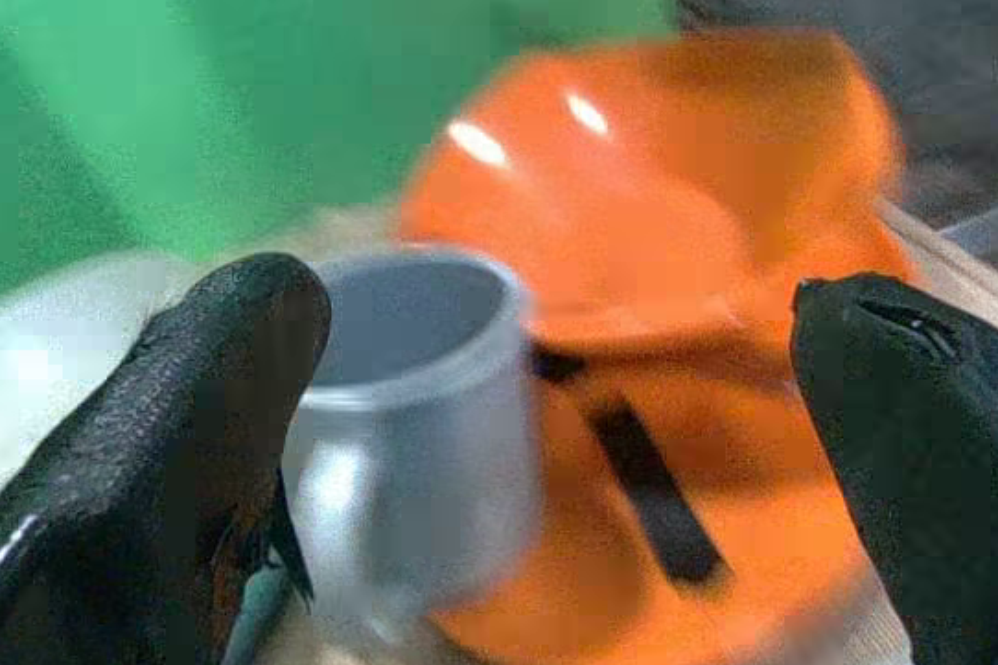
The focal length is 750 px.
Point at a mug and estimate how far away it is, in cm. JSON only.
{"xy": [417, 417], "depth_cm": 18.5}
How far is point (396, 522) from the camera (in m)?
0.194
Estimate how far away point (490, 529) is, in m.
0.212
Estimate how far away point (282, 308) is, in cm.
8.7
